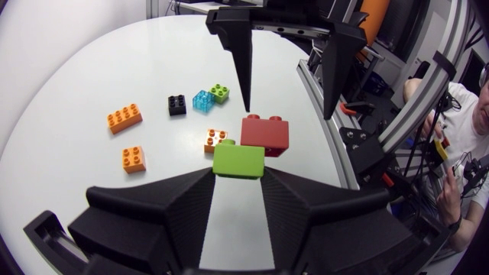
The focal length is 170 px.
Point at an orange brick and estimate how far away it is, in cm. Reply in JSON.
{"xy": [126, 117], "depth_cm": 25.3}
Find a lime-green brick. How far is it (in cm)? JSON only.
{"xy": [219, 91], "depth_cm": 32.7}
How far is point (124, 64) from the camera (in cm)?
39.6
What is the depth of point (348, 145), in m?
0.253
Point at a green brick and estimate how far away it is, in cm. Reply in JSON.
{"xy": [238, 163], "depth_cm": 10.8}
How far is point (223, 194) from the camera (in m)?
0.219
